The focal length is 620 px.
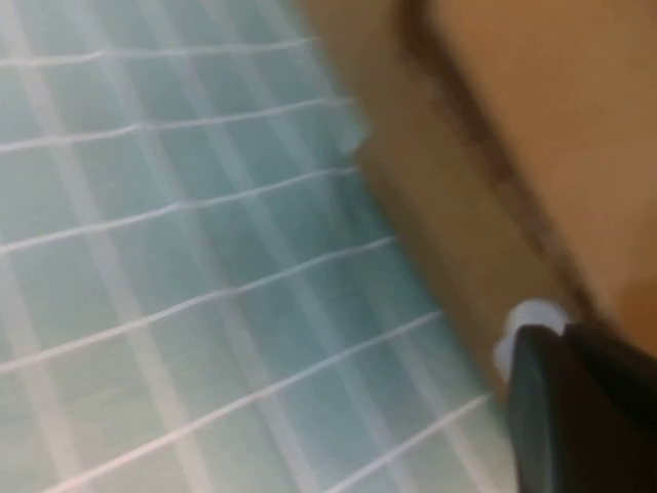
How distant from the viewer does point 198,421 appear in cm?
24.0

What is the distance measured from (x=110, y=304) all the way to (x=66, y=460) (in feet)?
0.20

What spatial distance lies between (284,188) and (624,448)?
0.27 meters

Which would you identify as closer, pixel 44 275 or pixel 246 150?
pixel 44 275

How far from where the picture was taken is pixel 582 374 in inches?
3.55

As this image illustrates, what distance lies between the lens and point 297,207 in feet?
1.04

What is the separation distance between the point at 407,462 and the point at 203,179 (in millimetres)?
161

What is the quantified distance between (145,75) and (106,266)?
11.5cm

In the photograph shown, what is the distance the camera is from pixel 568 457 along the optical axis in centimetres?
6.4

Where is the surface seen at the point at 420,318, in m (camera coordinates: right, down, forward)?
(0.051, 0.033, 0.315)

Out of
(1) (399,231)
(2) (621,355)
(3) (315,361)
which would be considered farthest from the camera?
(1) (399,231)

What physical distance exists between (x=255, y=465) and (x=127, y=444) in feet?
0.16

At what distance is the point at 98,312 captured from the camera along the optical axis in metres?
0.25

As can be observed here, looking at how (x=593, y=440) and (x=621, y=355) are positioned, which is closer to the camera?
(x=593, y=440)

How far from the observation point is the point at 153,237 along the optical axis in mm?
274

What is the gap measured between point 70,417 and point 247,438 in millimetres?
66

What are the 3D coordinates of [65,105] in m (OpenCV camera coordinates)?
(-0.118, -0.069, 0.290)

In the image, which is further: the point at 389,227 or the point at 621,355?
the point at 389,227

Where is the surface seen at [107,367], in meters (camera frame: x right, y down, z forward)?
(-0.081, 0.043, 0.236)

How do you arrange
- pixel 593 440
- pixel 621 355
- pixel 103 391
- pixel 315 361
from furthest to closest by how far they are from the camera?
pixel 315 361
pixel 103 391
pixel 621 355
pixel 593 440

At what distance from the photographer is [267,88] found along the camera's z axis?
1.163ft

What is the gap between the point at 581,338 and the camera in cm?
10.6

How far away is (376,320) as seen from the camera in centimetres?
30.3
